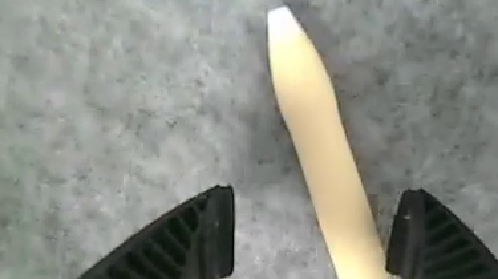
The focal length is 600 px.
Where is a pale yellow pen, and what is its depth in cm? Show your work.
Position in the image: (318, 129)
Edge pixels: (318, 223), (369, 207)
Size in the image = sqrt((369 - 318)**2 + (223 - 207)**2) = 53 px
Real size ~ 1.2 cm
Depth = focal length * real size / size in the image = 600 * 1.2 / 53 = 13.6 cm
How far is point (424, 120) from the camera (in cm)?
12.8
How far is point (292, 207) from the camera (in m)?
0.134
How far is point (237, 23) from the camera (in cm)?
12.1
